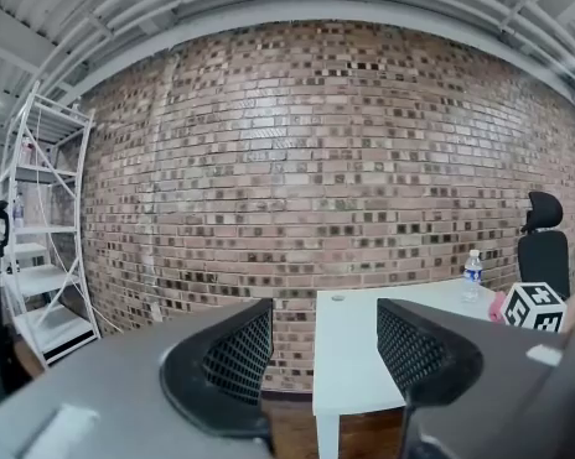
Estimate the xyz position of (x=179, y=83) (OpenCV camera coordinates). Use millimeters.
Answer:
(-714, -874, 915)

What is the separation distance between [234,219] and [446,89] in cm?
138.4

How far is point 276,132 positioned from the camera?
838mm

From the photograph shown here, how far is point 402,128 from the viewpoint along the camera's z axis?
72.9cm

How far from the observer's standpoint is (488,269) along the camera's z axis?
2.234 ft

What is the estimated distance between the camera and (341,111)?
778 millimetres

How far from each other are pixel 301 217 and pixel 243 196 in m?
0.295

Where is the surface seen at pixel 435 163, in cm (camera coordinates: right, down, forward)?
(72.7, -32.5, 71.1)

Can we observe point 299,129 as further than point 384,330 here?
Yes

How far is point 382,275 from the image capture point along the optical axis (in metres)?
0.799

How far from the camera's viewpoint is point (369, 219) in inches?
31.24

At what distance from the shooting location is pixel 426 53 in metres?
0.644

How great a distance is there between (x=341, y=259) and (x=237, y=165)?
66.9cm

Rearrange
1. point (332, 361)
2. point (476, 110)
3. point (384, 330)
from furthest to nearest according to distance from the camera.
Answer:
point (476, 110)
point (332, 361)
point (384, 330)

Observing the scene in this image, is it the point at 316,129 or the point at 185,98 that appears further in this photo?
the point at 185,98

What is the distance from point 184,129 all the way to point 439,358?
4.053 feet

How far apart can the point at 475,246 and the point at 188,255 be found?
152.8 cm

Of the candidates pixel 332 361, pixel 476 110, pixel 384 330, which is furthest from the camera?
pixel 476 110

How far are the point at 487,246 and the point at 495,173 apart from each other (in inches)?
17.19

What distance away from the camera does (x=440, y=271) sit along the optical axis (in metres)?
0.742

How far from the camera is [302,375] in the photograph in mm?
897

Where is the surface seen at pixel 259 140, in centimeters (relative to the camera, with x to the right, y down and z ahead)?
(-14.5, -42.8, 85.5)
